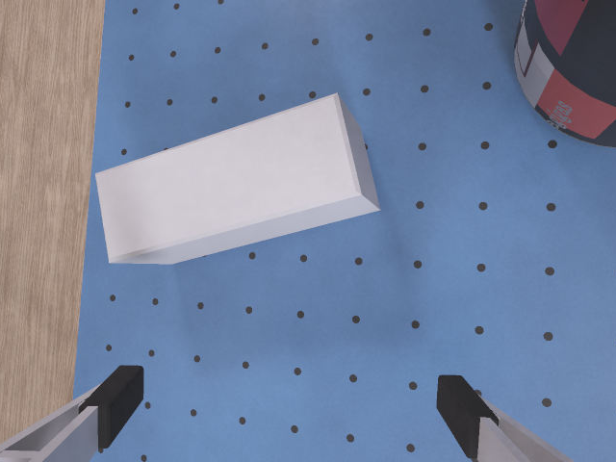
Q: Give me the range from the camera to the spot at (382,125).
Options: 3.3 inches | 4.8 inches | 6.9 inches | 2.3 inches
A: 6.9 inches
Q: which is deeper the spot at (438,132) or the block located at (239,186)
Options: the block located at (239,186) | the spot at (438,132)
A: the spot at (438,132)
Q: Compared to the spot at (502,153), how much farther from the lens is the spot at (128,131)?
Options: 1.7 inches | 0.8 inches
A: 1.7 inches
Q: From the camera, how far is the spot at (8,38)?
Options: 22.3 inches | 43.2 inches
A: 43.2 inches
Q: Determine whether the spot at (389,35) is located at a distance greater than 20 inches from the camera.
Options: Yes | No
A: No
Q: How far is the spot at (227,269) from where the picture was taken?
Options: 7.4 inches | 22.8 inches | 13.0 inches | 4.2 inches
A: 7.4 inches
